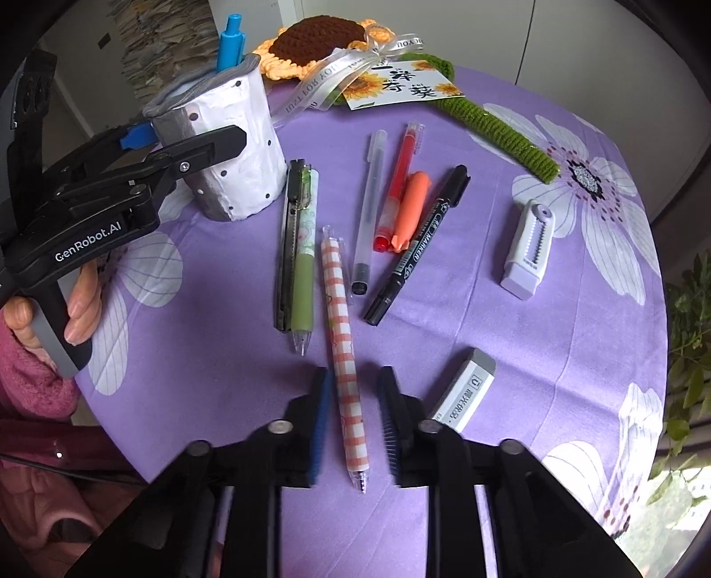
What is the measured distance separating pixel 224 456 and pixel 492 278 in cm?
15.4

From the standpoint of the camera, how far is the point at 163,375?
0.435 ft

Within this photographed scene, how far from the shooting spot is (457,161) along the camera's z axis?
0.183 m

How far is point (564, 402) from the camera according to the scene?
0.111 m

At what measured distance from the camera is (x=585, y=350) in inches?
4.76

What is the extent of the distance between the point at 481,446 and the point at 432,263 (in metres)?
0.102

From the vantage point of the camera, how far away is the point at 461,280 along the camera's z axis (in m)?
0.143

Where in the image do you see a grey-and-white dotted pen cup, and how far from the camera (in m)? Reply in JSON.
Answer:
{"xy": [253, 169], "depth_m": 0.140}

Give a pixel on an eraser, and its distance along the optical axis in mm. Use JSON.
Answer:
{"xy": [465, 391], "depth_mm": 113}

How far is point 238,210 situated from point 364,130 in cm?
13.0

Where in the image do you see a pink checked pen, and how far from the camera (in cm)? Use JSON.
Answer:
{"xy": [342, 342], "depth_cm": 13.1}

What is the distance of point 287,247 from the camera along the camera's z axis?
0.506 ft

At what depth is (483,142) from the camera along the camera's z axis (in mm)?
194

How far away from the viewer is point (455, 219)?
16.0cm

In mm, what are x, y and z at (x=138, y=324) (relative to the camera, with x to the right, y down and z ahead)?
(-147, 14, 146)

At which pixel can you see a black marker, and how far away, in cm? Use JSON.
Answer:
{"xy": [417, 245], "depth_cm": 14.7}

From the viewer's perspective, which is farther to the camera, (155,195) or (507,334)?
(507,334)

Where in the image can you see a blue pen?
(229, 42)

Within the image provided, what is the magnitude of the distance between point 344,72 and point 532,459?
0.285m

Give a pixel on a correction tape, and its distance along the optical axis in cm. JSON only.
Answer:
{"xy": [526, 248], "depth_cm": 13.4}

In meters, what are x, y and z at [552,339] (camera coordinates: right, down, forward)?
(0.114, 0.020, 0.126)

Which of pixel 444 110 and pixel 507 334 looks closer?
pixel 507 334

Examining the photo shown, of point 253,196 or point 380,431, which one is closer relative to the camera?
point 380,431
